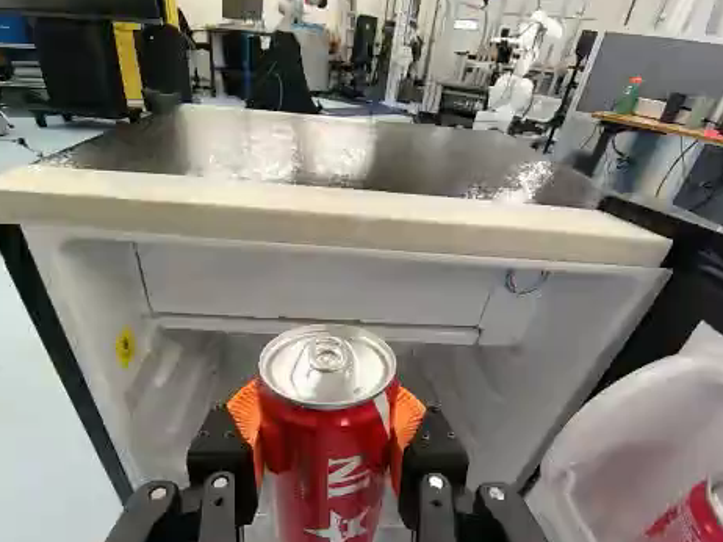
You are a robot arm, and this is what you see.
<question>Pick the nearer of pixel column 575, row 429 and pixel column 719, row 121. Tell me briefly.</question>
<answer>Pixel column 575, row 429 is closer.</answer>
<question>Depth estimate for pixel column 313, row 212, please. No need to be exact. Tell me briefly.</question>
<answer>24 centimetres from the camera.</answer>
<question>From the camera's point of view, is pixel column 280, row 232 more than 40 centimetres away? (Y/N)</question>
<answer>N</answer>
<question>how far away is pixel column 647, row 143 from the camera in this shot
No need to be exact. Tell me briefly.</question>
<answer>291 centimetres, roughly.</answer>
